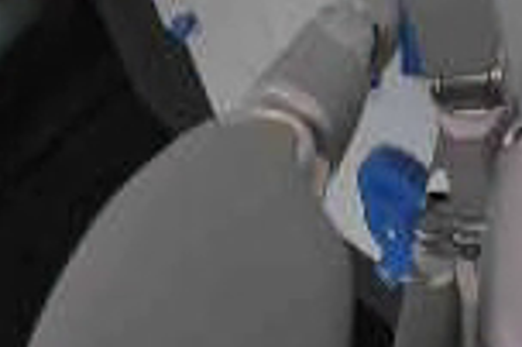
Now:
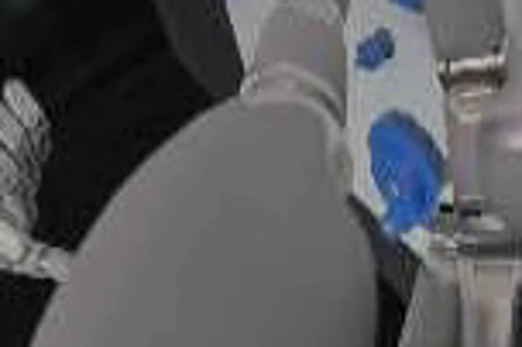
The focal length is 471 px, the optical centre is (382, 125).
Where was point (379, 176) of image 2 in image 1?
[372, 222]
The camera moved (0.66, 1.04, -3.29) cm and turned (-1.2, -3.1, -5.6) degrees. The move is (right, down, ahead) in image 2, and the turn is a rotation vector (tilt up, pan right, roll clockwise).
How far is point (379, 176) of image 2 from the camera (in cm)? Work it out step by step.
Match in image 1: (372, 222)
Lens distortion: too large to triangulate
Depth ≈ 27.2 cm
